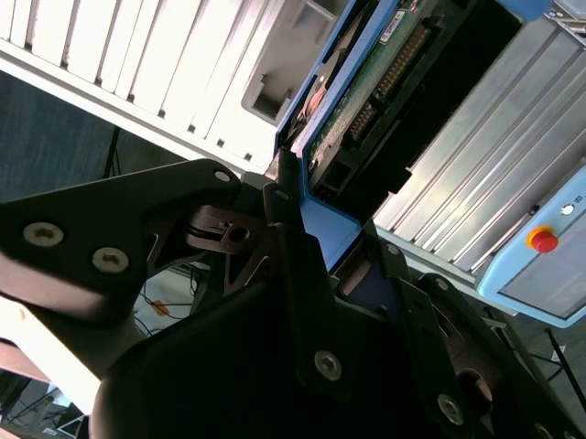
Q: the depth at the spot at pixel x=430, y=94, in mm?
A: 116 mm
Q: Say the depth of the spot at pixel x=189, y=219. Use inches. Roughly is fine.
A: 4 in
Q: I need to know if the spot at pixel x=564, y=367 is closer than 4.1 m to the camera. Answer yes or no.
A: Yes
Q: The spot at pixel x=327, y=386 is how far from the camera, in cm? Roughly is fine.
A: 6 cm
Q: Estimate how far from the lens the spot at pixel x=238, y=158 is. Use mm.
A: 480 mm
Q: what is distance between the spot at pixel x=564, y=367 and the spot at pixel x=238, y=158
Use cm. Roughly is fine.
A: 197 cm
